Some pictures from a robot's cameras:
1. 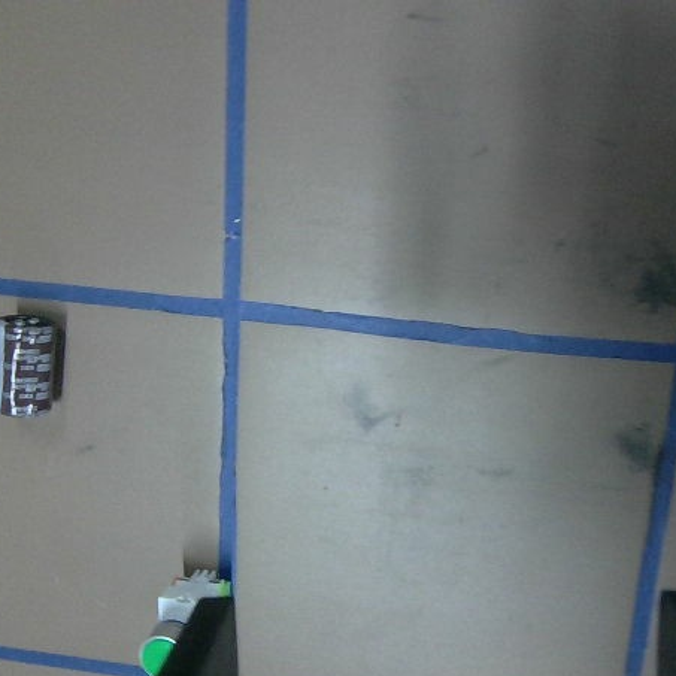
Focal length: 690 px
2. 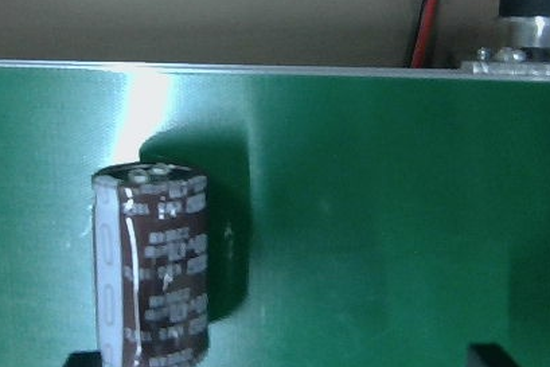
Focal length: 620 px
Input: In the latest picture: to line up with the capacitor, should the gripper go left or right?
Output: left
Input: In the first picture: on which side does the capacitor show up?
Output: left
